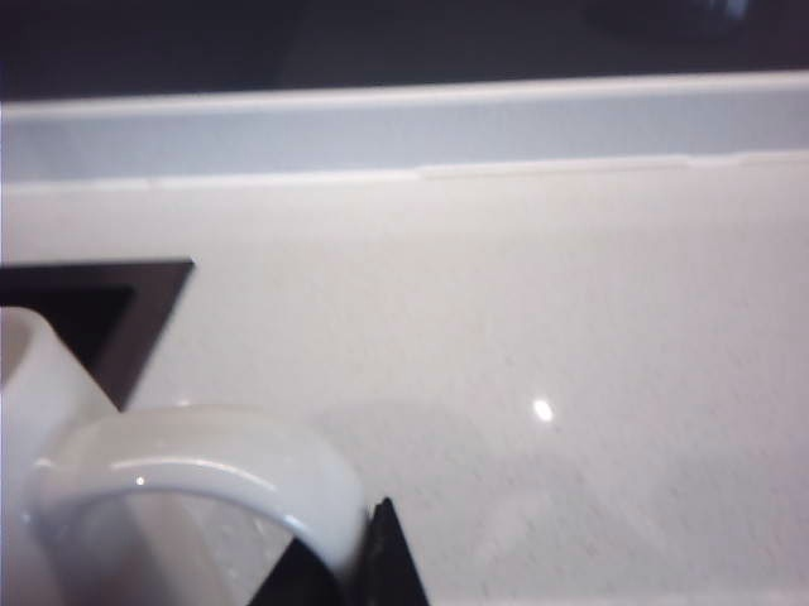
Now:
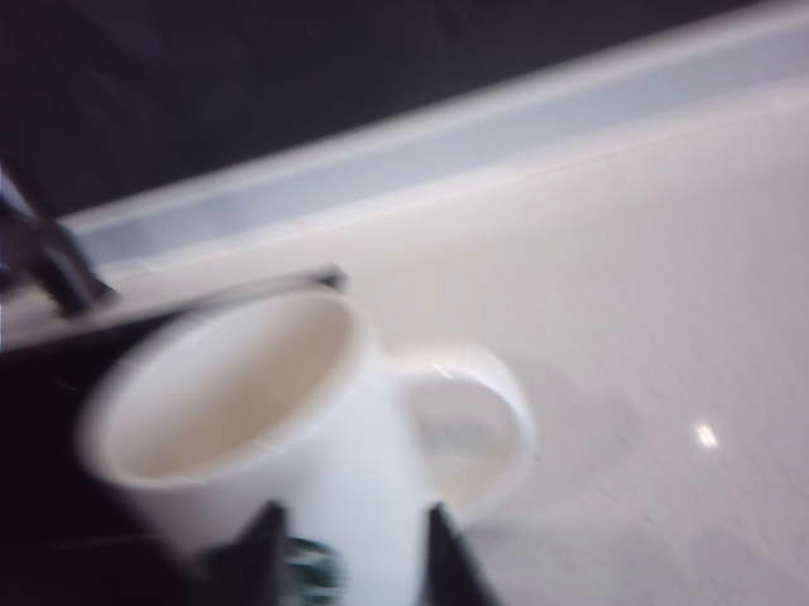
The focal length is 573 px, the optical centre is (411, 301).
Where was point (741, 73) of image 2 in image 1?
[664, 122]
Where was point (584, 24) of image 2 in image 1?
[519, 27]
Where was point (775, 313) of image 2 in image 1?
[662, 441]
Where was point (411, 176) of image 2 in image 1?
[298, 154]
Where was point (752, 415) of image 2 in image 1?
[625, 584]
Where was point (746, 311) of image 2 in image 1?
[633, 431]
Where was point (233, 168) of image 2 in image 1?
[72, 97]
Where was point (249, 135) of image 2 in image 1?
[98, 61]
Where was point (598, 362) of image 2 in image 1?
[470, 471]
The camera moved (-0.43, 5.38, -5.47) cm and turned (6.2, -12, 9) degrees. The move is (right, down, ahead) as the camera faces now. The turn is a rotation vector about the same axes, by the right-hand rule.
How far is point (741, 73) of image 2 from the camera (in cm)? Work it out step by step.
Match in image 1: (664, 122)
Lens distortion: small
With the camera's turn undone = (664, 122) rotated by (-6.2, 12, -9) degrees = (781, 121)
Disparity in y = 121 - 73 = 48 px
Pixels from centre = 121 - 301 = -180 px
Depth = (focal length * move down - pixels from centre * move ahead) / disparity = (573 * 5.38 - (-180) * (-5.47)) / 48 = (3082.74 - 984.6) / 48 = 2098.14 / 48 = 43.7 cm
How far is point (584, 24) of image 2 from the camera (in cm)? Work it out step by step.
Match in image 1: (519, 27)
Lens distortion: small
With the camera's turn undone = (519, 27) rotated by (-6.2, 12, -9) degrees = (600, 64)
Disparity in y = 64 - 24 = 40 px
Pixels from centre = 64 - 301 = -237 px
Depth = (focal length * move down - pixels from centre * move ahead) / disparity = (573 * 5.38 - (-237) * (-5.47)) / 40 = (3082.74 - 1296.39) / 40 = 1786.35 / 40 = 44.7 cm
